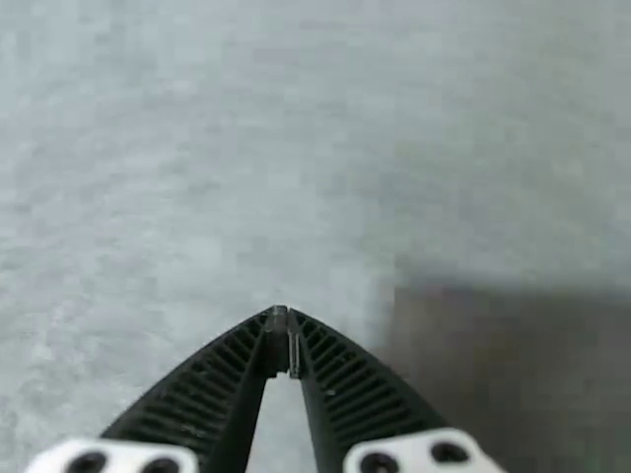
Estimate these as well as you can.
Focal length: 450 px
- distance camera to pixel (278, 410): 20.4 centimetres
- pixel (504, 187) → pixel (209, 203) length: 12.0 centimetres
- depth of pixel (209, 203): 18.2 centimetres
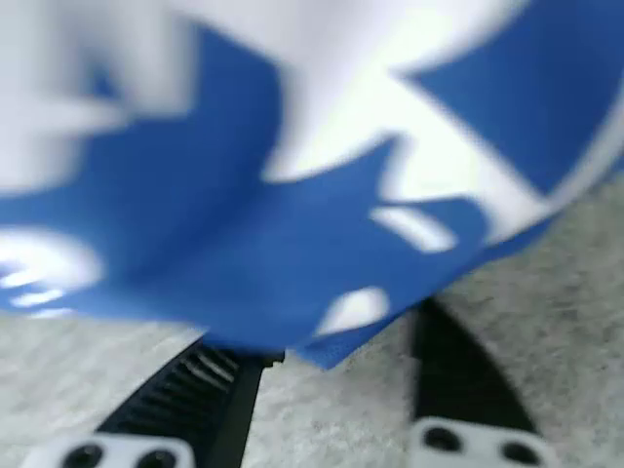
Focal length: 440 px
- distance camera to pixel (107, 351): 13.7 centimetres
- pixel (475, 273) → pixel (537, 255) length: 1.7 centimetres
- depth of pixel (33, 373): 14.0 centimetres
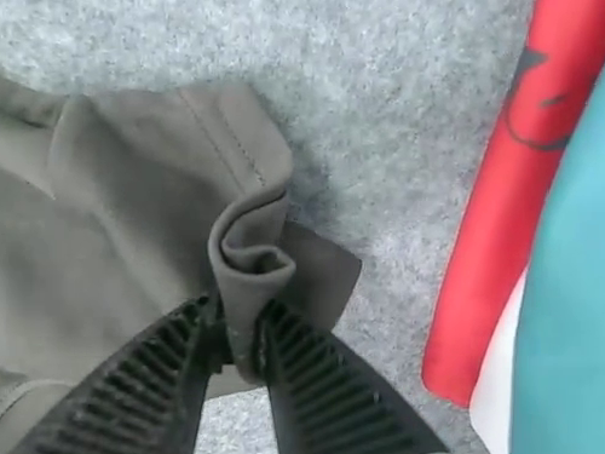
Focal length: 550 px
- distance camera to pixel (478, 56): 16.4 centimetres
- pixel (136, 64) → pixel (303, 378) length: 10.8 centimetres
- depth of pixel (303, 378): 10.4 centimetres
